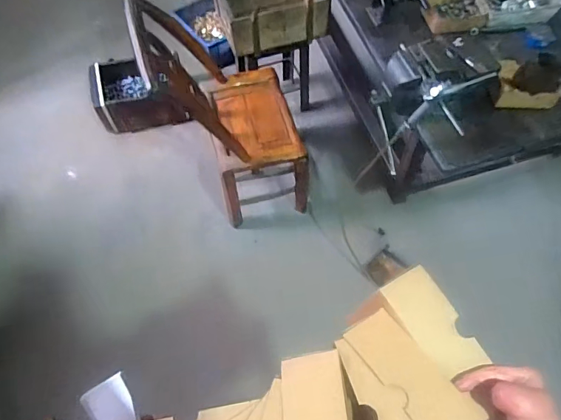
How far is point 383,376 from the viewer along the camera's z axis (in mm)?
398

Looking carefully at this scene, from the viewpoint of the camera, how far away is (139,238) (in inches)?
68.63

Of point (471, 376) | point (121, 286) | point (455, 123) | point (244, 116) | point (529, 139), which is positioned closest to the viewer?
point (471, 376)

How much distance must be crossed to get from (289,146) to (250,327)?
0.665m

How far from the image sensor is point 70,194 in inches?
73.62

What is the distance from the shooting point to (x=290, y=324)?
1544 millimetres

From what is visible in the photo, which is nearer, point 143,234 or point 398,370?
point 398,370

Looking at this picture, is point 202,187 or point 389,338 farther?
point 202,187

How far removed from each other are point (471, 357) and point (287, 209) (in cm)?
129.1

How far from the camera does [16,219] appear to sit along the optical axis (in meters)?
1.806

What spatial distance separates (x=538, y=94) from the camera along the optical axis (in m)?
1.114

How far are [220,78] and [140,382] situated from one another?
3.610 ft

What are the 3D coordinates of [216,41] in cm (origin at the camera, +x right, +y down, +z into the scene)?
(-27.5, -75.1, 202.7)

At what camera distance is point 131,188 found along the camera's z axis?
1868mm

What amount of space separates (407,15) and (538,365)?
4.453ft

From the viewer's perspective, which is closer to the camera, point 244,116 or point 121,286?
point 244,116

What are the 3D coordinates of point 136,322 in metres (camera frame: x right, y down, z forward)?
(-0.524, 0.419, 1.629)

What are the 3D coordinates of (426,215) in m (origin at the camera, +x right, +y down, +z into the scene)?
(0.607, 0.027, 1.734)

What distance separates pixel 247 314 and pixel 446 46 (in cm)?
108.5

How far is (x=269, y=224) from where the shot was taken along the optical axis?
66.15 inches

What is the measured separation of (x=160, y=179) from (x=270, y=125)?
2.023 ft

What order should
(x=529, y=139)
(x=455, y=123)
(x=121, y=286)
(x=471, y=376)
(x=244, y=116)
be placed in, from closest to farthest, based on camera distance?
(x=471, y=376) < (x=455, y=123) < (x=529, y=139) < (x=244, y=116) < (x=121, y=286)

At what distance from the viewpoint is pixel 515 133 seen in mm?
1160
